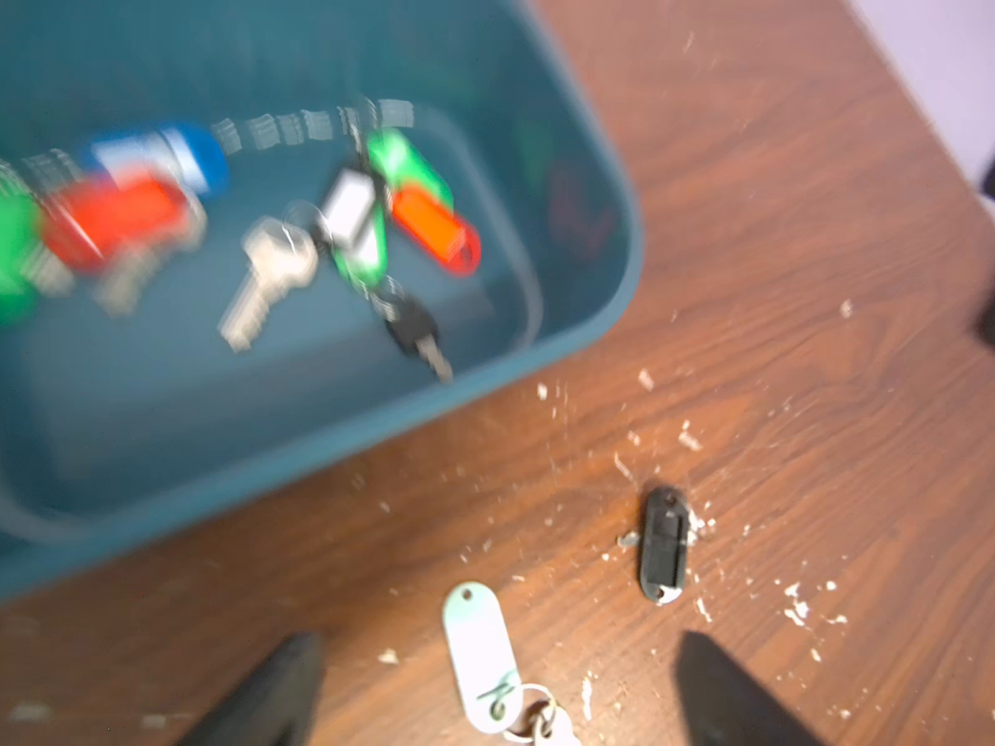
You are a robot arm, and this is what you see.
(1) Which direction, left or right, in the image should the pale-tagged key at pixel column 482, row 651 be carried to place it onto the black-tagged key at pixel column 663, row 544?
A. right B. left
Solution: A.
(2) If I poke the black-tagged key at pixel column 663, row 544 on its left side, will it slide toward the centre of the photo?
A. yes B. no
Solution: B.
